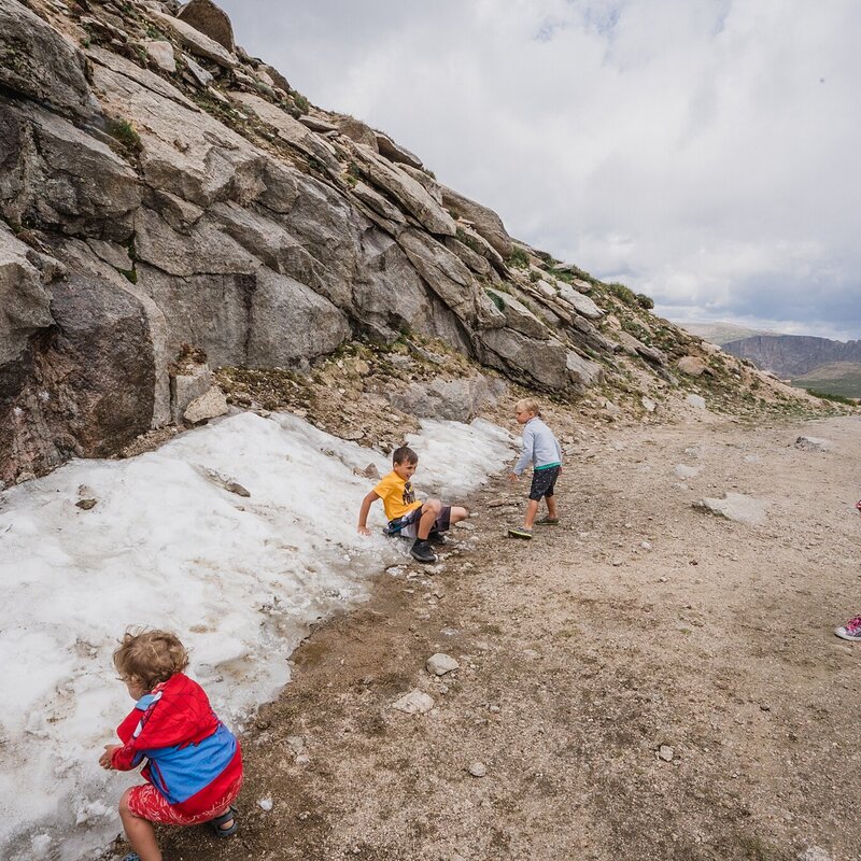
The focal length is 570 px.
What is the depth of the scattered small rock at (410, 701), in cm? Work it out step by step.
Opposite edges: (392, 704), (433, 704)
Real span ≈ 32.9 cm
Span in pixels = 433 − 392 = 41 px
Depth = focal length × real span ÷ span in pixels = 570 × 32.9 ÷ 41 = 457.4 cm
